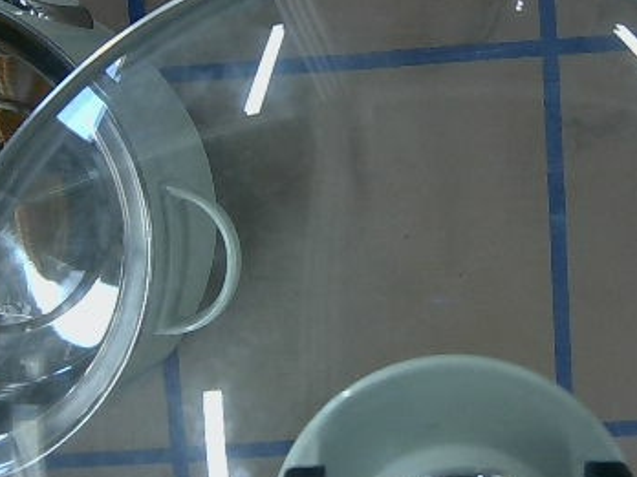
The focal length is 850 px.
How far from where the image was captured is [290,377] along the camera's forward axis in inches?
18.75

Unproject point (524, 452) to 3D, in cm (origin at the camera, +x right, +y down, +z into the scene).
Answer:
(3.7, 3.8, 15.1)

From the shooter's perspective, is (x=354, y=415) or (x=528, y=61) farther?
(x=528, y=61)

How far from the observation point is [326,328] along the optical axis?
1.587 ft

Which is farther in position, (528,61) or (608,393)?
(608,393)

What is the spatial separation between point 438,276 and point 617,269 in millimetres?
109

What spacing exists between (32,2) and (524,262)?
1.006 ft

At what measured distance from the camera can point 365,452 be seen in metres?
0.154

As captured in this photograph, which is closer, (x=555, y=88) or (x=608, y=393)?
(x=555, y=88)

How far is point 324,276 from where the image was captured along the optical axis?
19.25 inches

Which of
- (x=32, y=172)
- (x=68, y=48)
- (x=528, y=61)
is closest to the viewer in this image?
(x=32, y=172)

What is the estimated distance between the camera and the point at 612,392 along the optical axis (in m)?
0.515

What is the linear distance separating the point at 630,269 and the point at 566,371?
74mm

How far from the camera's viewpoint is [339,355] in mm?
478

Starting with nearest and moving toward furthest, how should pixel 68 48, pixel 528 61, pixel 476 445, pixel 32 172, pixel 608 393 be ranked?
pixel 476 445 < pixel 32 172 < pixel 68 48 < pixel 528 61 < pixel 608 393

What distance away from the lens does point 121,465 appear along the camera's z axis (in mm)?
520

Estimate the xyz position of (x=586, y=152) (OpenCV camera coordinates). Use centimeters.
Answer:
(16.0, -5.1, 49.1)

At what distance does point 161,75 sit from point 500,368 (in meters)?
0.104

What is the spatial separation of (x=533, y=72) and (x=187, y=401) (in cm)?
27.4

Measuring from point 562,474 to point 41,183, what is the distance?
0.439 ft

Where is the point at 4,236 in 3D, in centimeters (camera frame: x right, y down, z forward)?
(-7.3, -0.1, 20.5)

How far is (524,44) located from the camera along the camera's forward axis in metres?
0.475

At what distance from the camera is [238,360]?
472mm
